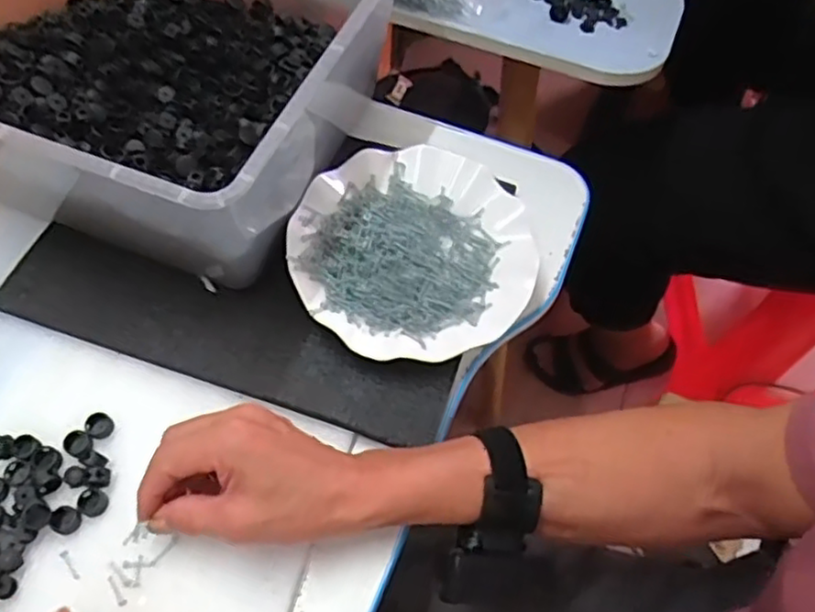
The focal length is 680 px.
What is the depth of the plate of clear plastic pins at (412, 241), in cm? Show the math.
Opposite edges: (286, 253), (538, 253)
Physical span ≈ 19.2 cm
Apparent span = 538 − 286 = 252 px
Depth = focal length × physical span ÷ apparent span = 680 × 19.2 ÷ 252 = 51.8 cm
